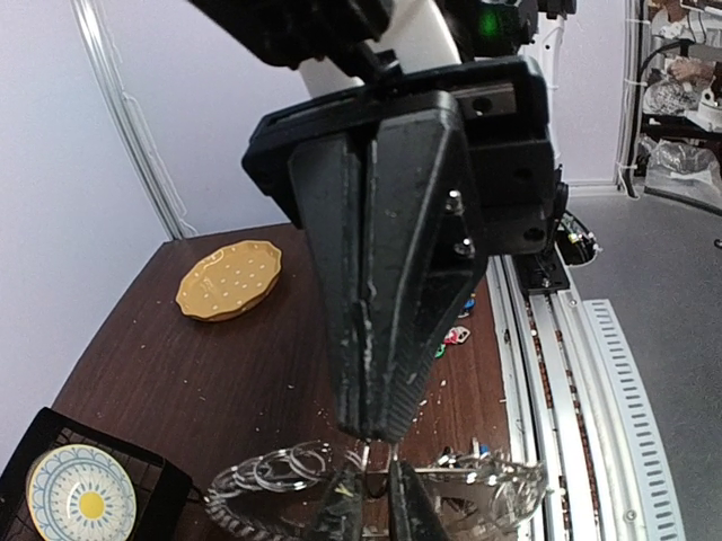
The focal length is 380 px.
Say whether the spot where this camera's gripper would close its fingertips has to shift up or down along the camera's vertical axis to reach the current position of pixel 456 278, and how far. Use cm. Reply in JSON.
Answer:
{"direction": "up", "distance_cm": 5.3}

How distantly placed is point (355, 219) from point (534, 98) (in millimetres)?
62

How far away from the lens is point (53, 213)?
512mm

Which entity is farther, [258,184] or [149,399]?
[149,399]

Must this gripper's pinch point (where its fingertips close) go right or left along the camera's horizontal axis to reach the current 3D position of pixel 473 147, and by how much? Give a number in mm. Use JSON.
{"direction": "right", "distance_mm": 29}

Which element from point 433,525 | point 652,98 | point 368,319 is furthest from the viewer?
point 652,98

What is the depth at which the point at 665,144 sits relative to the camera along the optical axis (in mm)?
653

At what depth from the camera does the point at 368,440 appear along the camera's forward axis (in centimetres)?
8.0

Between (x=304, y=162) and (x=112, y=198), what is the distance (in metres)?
0.784

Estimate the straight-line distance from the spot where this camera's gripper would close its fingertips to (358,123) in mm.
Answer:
95

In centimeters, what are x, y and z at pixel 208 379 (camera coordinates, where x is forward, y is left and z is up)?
(46.7, 22.0, -13.1)

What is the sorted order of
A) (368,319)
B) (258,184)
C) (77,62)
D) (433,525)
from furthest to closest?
(77,62) → (258,184) → (368,319) → (433,525)

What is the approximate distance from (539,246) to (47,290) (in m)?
0.728

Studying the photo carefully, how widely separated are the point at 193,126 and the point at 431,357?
2.573ft

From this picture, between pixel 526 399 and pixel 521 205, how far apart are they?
12.11 inches

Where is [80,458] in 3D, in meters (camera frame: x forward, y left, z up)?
(0.293, 0.312, -0.189)

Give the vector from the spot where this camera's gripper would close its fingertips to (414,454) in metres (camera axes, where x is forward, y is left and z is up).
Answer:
(0.250, -0.040, -0.117)

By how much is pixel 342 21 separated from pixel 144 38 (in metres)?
0.799

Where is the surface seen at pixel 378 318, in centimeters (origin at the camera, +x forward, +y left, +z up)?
(8.2, -0.1, -0.8)

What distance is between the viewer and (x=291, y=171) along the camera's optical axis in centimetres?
10.2

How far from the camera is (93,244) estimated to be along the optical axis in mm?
610

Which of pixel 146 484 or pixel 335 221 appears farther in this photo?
pixel 146 484

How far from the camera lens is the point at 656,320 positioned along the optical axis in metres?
0.391

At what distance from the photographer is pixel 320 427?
386 mm

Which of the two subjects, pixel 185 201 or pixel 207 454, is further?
pixel 185 201

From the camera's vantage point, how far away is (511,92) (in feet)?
0.304

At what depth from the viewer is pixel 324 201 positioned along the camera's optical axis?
0.309 feet
